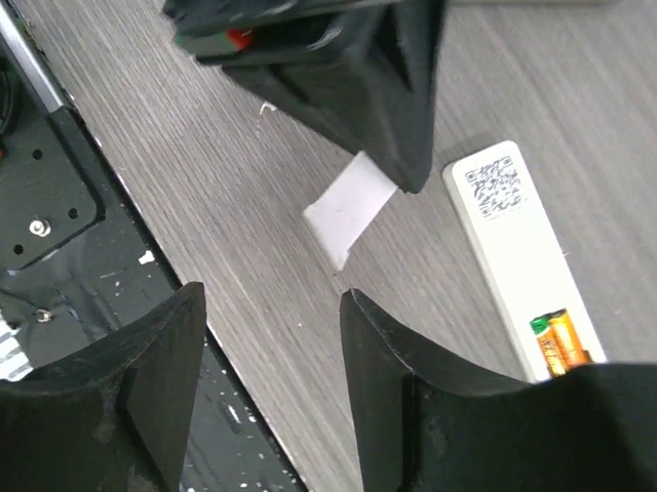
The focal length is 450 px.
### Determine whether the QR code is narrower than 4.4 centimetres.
Yes.

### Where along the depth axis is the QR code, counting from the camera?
22.6 centimetres.

